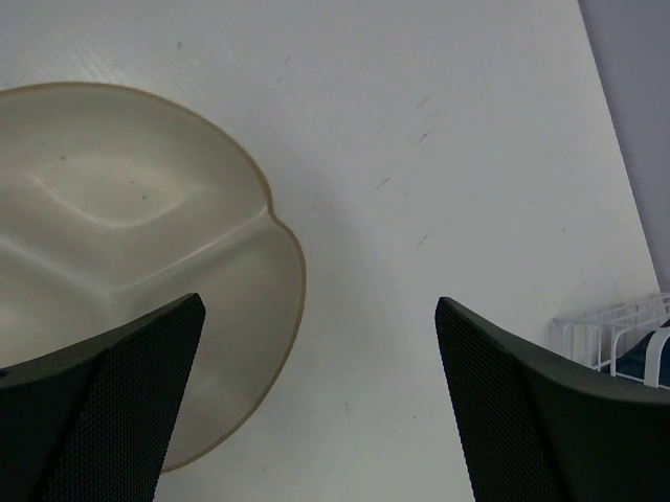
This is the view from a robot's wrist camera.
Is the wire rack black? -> No, the wire rack is white.
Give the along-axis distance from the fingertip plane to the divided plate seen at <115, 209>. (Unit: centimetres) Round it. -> 9
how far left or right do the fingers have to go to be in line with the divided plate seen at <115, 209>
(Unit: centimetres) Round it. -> 12 left
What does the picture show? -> Two dark gripper fingers reach over a pale tabletop with a divided plate on the left and part of a white wire rack at the right edge.
